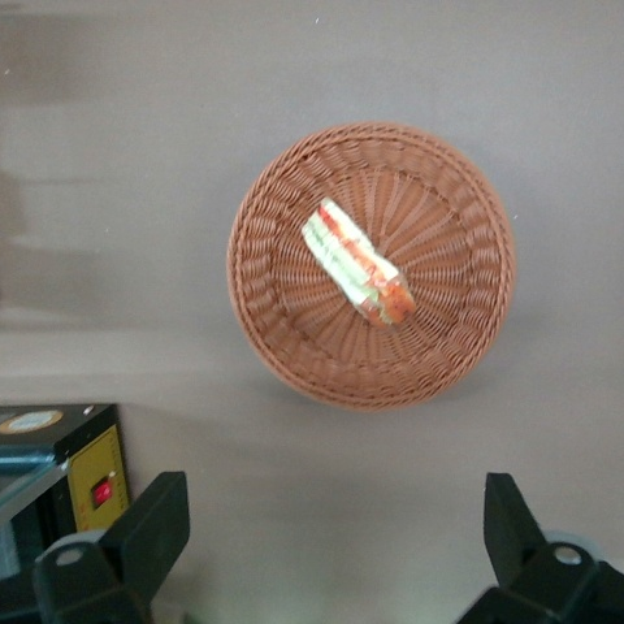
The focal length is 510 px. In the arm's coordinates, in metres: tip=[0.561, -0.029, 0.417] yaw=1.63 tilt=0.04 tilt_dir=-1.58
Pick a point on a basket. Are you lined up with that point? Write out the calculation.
Basket: pixel (428, 208)
Going straight down, the gripper lands at: (375, 319)
Error right in the image ≈ 0.054 m
Error up in the image ≈ 0.106 m
Image right, in the arm's axes = (cos(yaw), sin(yaw)) = (cos(1.63), sin(1.63)) = (-0.059, 0.998)
Image up, in the arm's axes = (-sin(yaw), cos(yaw)) = (-0.998, -0.059)
Move = error right · image right + error up · image up = 0.054 · (-0.059, 0.998) + 0.106 · (-0.998, -0.059) = (-0.109, 0.048) m
Target = tip + move = (0.561, -0.029) + (-0.109, 0.048) = (0.452, 0.019) m
Distance to move = √((-0.109)² + 0.048²) = 0.119 m
Lined up (within 0.02 m)? 0.119 ≥ 0.02, so no
